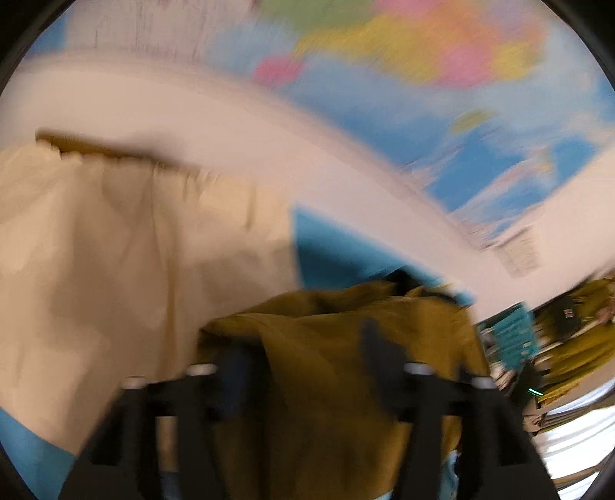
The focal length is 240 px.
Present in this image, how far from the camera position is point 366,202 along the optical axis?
0.833 ft

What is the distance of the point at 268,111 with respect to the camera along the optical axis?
15.8 cm

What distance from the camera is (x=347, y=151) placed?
0.20m

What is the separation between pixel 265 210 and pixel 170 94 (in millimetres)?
143

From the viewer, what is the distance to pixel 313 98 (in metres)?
0.15

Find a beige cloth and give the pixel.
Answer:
[127, 262]

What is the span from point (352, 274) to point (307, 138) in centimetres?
22.1

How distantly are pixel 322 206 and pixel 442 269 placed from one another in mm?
278

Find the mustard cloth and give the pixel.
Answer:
[326, 370]

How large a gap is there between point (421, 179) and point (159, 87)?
0.855 ft

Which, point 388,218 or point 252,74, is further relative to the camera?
point 388,218

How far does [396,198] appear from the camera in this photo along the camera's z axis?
0.24 m

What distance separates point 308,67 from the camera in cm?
12.4

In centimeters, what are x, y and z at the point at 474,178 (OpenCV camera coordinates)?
(18.8, -9.3, 20.6)

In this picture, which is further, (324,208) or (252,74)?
(324,208)

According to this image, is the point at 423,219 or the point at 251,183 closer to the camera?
the point at 251,183

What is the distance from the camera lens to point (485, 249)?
1.091ft

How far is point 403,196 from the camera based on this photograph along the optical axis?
24.3 centimetres

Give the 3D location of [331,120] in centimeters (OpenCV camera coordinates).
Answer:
(1.9, -11.4, 16.7)
